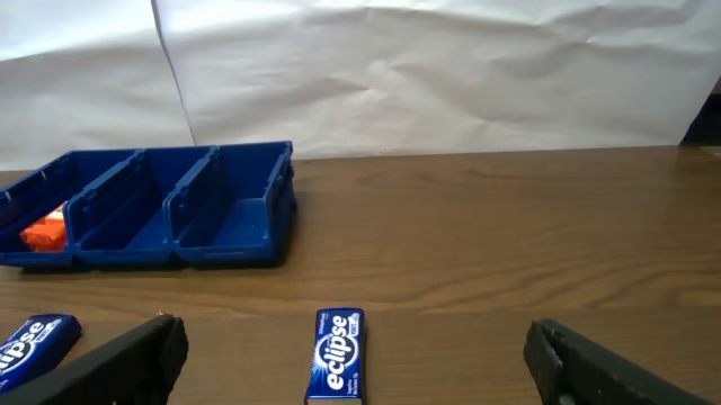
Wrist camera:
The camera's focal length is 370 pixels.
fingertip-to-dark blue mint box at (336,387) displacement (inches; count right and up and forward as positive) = (-0.6, -5.7, 3.2)
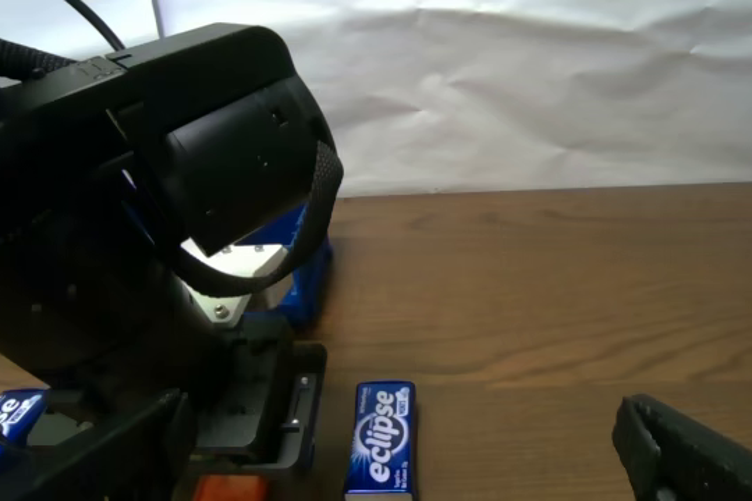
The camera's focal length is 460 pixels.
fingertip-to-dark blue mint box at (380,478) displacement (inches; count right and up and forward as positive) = (-0.6, -5.7, 3.3)
